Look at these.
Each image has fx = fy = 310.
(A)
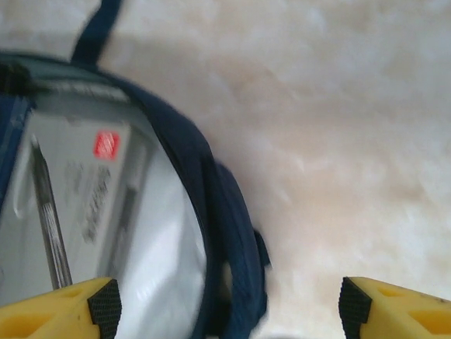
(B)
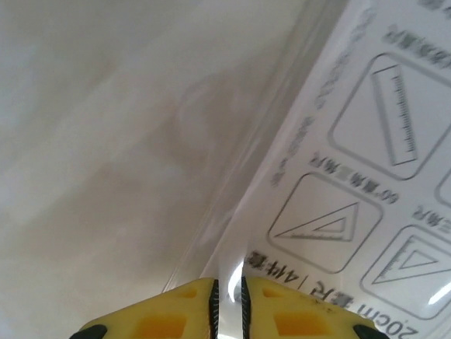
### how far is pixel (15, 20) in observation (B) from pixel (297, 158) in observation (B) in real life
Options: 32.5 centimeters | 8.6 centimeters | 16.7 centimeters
8.6 centimeters

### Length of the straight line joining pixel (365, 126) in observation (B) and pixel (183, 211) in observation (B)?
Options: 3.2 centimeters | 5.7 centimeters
5.7 centimeters

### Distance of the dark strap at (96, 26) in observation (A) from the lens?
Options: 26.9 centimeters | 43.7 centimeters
26.9 centimeters

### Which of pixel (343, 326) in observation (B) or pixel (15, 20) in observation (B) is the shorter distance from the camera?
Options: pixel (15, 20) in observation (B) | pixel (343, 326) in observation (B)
pixel (343, 326) in observation (B)

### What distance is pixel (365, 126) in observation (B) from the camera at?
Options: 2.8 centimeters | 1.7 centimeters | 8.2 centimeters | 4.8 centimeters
8.2 centimeters

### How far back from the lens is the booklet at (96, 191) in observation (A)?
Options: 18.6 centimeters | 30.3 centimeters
18.6 centimeters

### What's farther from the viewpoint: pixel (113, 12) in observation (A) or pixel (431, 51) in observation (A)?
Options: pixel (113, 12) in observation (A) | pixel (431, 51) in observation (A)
pixel (113, 12) in observation (A)

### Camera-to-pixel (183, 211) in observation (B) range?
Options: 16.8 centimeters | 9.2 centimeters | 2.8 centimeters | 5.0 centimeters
9.2 centimeters

